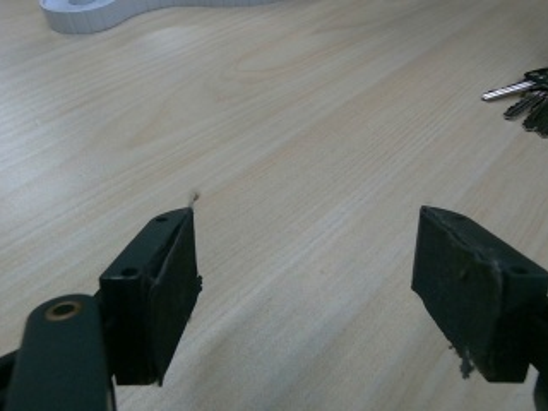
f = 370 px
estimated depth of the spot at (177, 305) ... 8.3 cm
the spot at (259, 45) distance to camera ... 25.9 cm
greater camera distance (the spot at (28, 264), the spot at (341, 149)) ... The spot at (341, 149)
